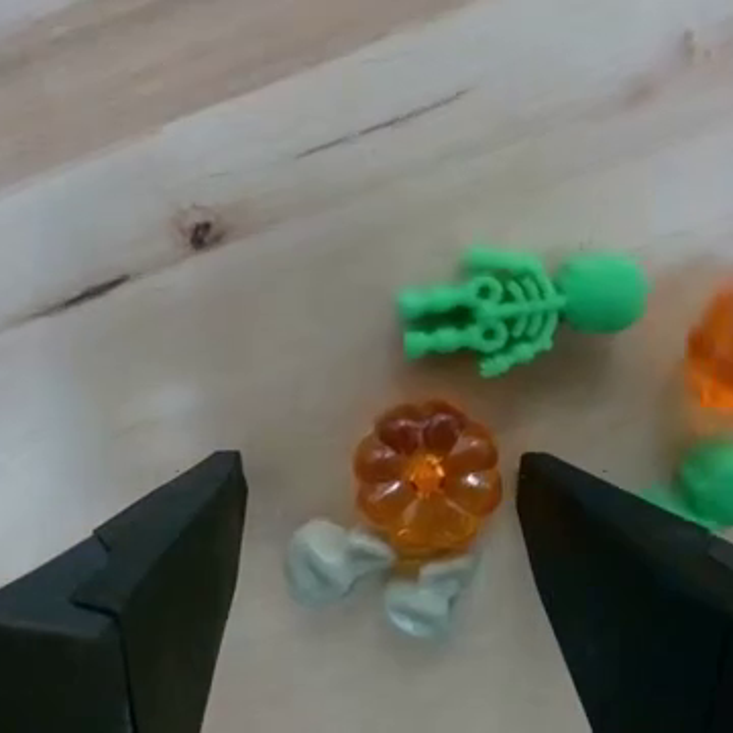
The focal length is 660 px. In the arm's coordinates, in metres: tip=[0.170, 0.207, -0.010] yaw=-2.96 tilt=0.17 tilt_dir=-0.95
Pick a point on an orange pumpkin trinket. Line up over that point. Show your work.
Orange pumpkin trinket: at (426, 477)
Where the gripper would land: (390, 486)
Error right in the image ≈ 0.006 m
Error up in the image ≈ 0.003 m
Image right, in the arm's axes = (cos(yaw), sin(yaw)) = (cos(-2.96), sin(-2.96)) = (-0.984, -0.181)
Image up, in the arm's axes = (-sin(yaw), cos(yaw)) = (0.181, -0.984)
Move = error right · image right + error up · image up = 0.006 · (-0.984, -0.181) + 0.003 · (0.181, -0.984) = (-0.005, -0.004) m
New position = tip + move = (0.170, 0.207) + (-0.005, -0.004) = (0.165, 0.203) m
Distance to move = √((-0.005)² + (-0.004)²) = 0.006 m
Lined up to begin with (within 0.02 m)? 0.006 < 0.02, so yes
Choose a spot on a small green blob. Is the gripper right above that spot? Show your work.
Small green blob: at (729, 483)
Where the gripper would land: (390, 486)
Error right in the image ≈ 0.053 m
Error up in the image ≈ 0.004 m
Image right, in the arm's axes = (cos(yaw), sin(yaw)) = (cos(-2.96), sin(-2.96)) = (-0.984, -0.181)
Image up, in the arm's axes = (-sin(yaw), cos(yaw)) = (0.181, -0.984)
Move = error right · image right + error up · image up = 0.053 · (-0.984, -0.181) + 0.004 · (0.181, -0.984) = (-0.051, -0.014) m
New position = tip + move = (0.170, 0.207) + (-0.051, -0.014) = (0.119, 0.193) m
Distance to move = √((-0.051)² + (-0.014)²) = 0.053 m
Lined up (within 0.02 m)? 0.053 ≥ 0.02, so no
